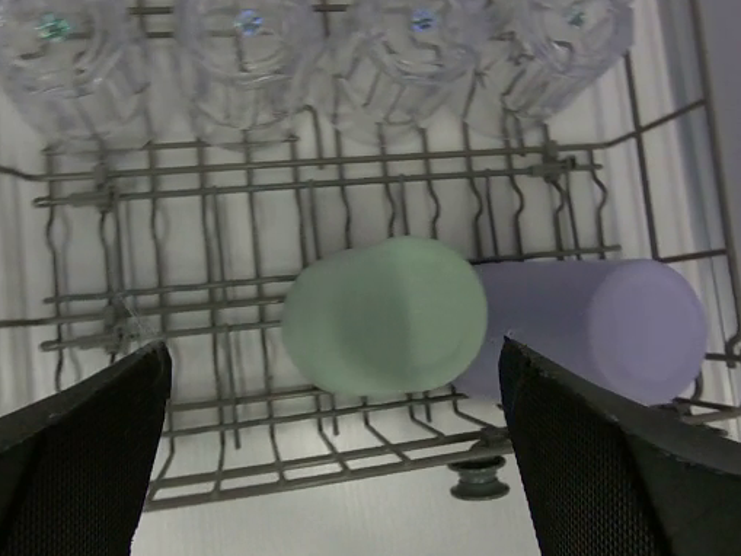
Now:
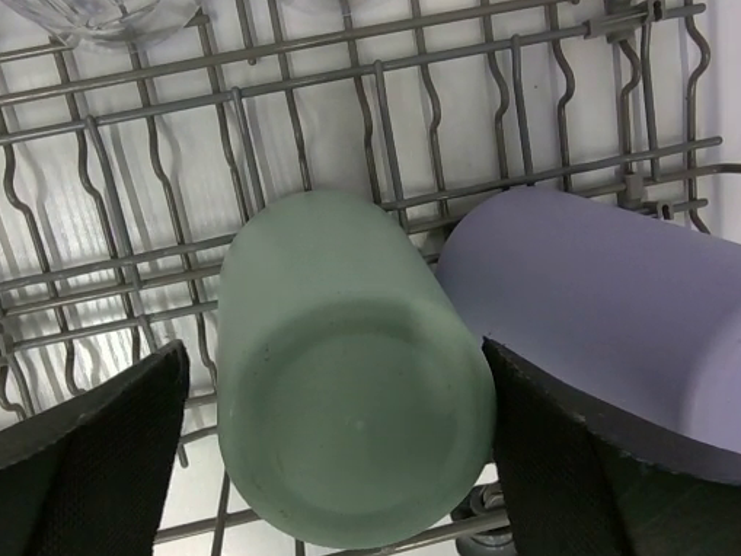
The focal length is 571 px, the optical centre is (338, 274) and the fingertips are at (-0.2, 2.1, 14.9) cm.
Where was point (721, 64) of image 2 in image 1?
[616, 202]
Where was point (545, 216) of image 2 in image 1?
[511, 270]
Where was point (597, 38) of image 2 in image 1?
[538, 178]
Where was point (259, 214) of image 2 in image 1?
[316, 263]
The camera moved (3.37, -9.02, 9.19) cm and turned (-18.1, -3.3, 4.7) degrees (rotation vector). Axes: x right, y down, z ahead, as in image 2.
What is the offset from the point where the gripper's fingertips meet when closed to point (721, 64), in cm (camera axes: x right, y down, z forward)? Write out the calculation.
In image 1: (616, 202)
Lens distortion: small
Corrected for the turn = (616, 202) rotated by (18.1, 3.3, -4.7) degrees = (675, -30)
Parallax in y = -30 - 64 = -94 px
Pixels from centre = -30 - 274 = -304 px
Depth = (focal length × move down - pixels from centre × move ahead) / parallax = (571 × (-9.02) - (-304) × 9.19) / (-94) = (-5150.42 - (-2793.76)) / (-94) = -2356.66 / (-94) = 25.1 cm
Right of the camera ≈ 17.1 cm
Down from the camera ≈ -9.4 cm
From the fingertips = (right, down, depth) - fingertips = (17.1, -9.4, 25.1) - (-0.2, 2.1, 14.9) = (17.3, -11.5, 10.2) cm
Between the fingers? no
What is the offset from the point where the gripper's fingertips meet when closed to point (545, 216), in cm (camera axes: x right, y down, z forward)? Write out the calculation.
In image 1: (511, 270)
Lens distortion: small
Corrected for the turn = (511, 270) rotated by (18.1, 3.3, -4.7) degrees = (551, 64)
Parallax in y = 64 - 216 = -152 px
Pixels from centre = 64 - 274 = -210 px
Depth = (focal length × move down - pixels from centre × move ahead) / parallax = (571 × (-9.02) - (-210) × 9.19) / (-152) = (-5150.42 - (-1929.9)) / (-152) = -3220.52 / (-152) = 21.2 cm
Right of the camera = (x - centre x) × depth / focal length = (545 - 338) × 21.2 / 571 = 7.7 cm
Down from the camera = (y - centre y) × depth / focal length = (216 - 274) × 21.2 / 571 = -2.2 cm
From the fingertips = (right, down, depth) - fingertips = (7.7, -2.2, 21.2) - (-0.2, 2.1, 14.9) = (7.9, -4.3, 6.3) cm
Between the fingers? no
